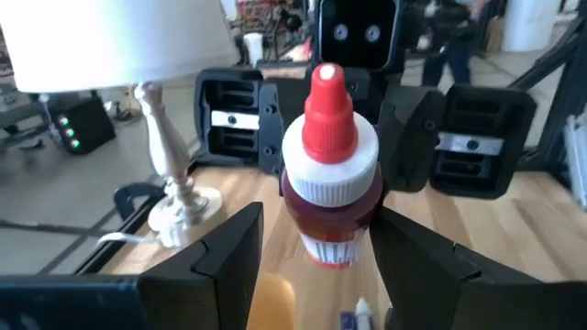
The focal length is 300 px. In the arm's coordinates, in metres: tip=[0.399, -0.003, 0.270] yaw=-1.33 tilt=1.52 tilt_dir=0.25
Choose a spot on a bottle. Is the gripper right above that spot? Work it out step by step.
Bottle: at (331, 177)
Where the gripper would land: (324, 246)
Gap right in the picture: about 0.002 m
Gap up in the picture: about -0.022 m (measured parallel to the ground, though from here the point appears above the landing spot)
Picture right, in the arm's axes = (cos(yaw), sin(yaw)) = (cos(-1.33), sin(-1.33)) = (0.238, -0.971)
Picture up, in the arm's axes = (-sin(yaw), cos(yaw)) = (0.971, 0.238)
Move = gap right * picture right + gap up * picture up = 0.002 * (0.238, -0.971) + (-0.022) * (0.971, 0.238) = (-0.021, -0.007) m
New position = tip + move = (0.399, -0.003) + (-0.021, -0.007) = (0.378, -0.010) m
Length of the move = sqrt((-0.021)^2 + (-0.007)^2) = 0.022 m
Lined up (within 0.02 m)? 0.022 >= 0.02, so no
